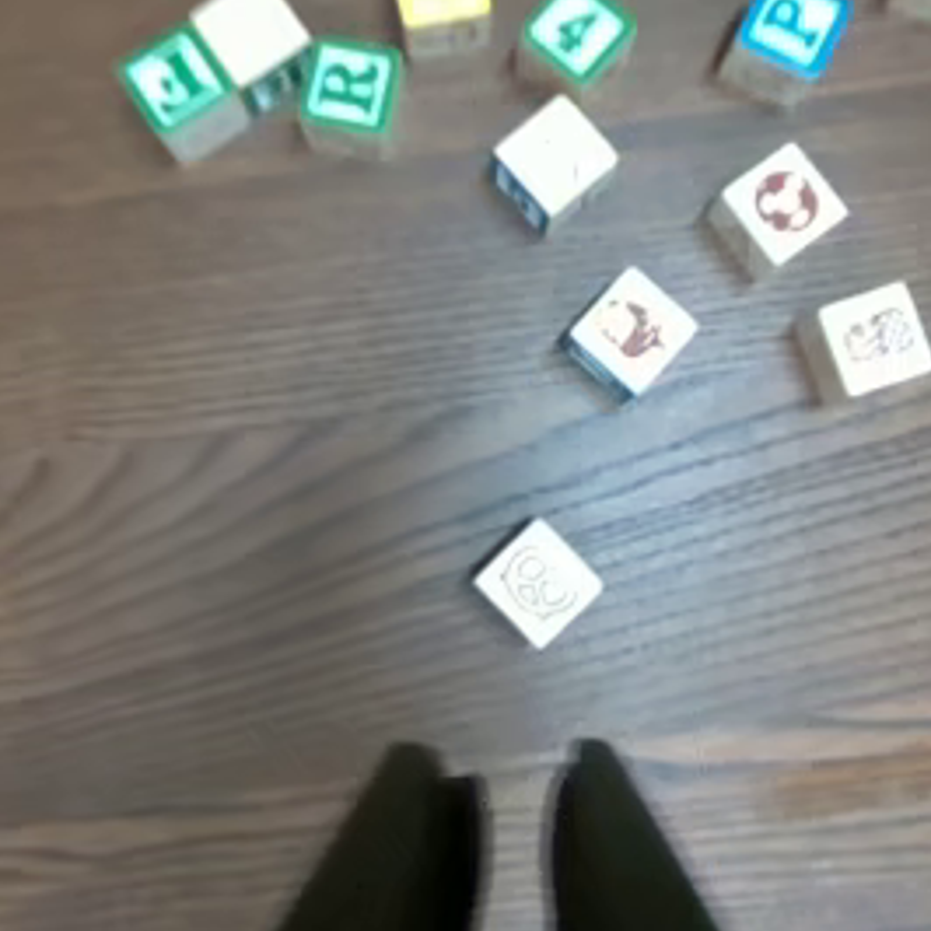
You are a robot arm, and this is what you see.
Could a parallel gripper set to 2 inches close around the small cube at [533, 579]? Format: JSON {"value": true}
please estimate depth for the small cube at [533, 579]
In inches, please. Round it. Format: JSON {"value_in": 14}
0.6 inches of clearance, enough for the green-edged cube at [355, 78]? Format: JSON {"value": false}
